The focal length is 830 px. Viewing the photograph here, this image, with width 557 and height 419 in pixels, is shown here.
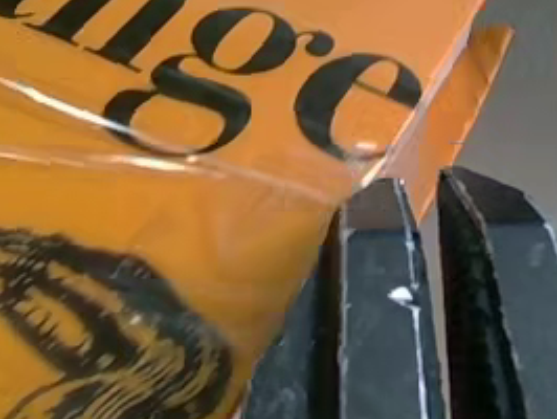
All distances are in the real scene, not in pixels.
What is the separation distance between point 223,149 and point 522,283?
52mm

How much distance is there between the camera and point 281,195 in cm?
10.7

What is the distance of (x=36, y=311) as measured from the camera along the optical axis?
0.334ft

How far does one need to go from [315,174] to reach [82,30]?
0.04m

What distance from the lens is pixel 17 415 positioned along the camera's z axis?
0.10 metres

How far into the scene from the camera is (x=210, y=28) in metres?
0.12

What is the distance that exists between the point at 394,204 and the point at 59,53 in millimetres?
63

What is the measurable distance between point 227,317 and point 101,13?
5.5cm

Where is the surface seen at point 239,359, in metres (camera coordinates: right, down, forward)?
(-0.004, 0.017, 0.097)

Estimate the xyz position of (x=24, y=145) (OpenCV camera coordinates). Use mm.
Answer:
(-34, -9, 114)

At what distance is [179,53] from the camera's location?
0.400 feet

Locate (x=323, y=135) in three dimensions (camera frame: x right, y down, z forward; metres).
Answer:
(0.006, -0.010, 0.112)

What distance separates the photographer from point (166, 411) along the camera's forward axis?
0.309 feet

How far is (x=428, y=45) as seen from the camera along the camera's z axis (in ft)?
0.39

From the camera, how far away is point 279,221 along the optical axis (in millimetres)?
106

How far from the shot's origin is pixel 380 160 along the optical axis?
0.360ft

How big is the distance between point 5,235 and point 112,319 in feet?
0.06
